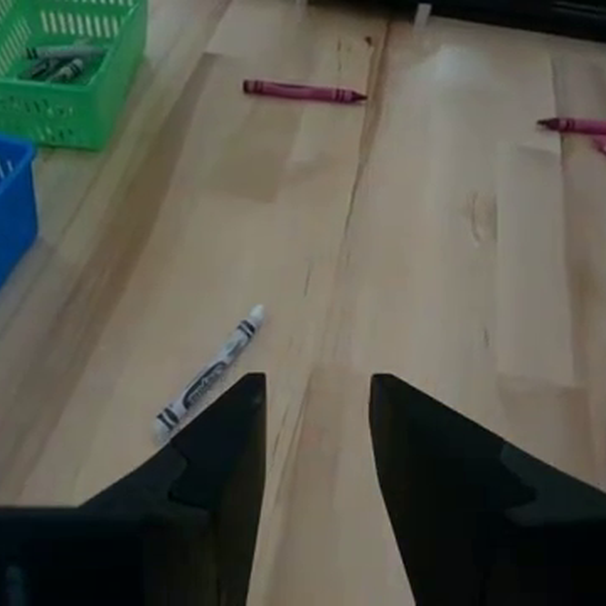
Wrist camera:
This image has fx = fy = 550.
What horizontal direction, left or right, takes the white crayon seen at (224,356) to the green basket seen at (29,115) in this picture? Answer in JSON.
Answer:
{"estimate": "left"}
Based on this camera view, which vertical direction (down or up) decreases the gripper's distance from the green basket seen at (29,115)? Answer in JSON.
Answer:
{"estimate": "up"}
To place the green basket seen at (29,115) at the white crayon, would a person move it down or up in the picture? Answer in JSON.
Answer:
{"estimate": "down"}
